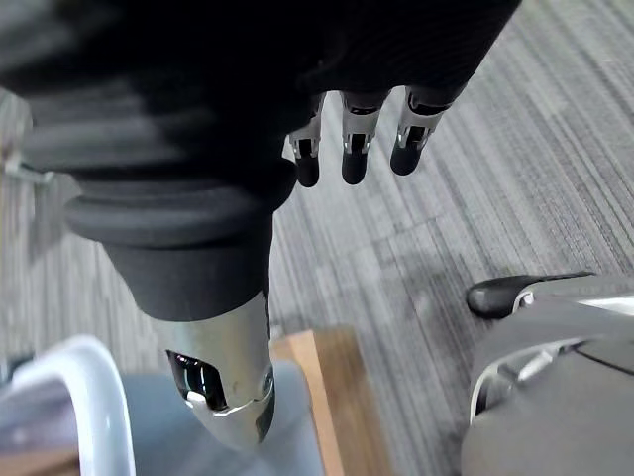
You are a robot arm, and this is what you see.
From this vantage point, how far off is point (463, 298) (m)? 0.549 m
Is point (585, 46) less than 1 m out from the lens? yes
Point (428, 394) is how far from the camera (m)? 0.551 m
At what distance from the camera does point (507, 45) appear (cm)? 58.3 cm
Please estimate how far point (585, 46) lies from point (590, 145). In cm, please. 19.2 cm
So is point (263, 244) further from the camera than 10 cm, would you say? no
